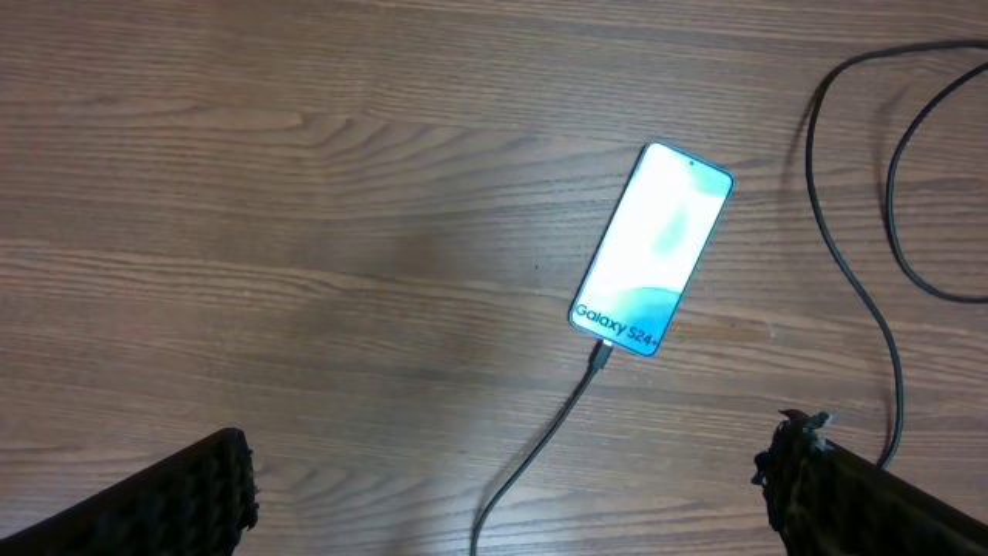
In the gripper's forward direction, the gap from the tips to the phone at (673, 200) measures 30.6 centimetres.
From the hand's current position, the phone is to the right.
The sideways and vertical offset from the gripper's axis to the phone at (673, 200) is 13.9 centimetres to the right and 4.4 centimetres down.
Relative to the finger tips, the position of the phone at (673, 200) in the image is higher.
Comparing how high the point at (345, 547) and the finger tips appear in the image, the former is lower.
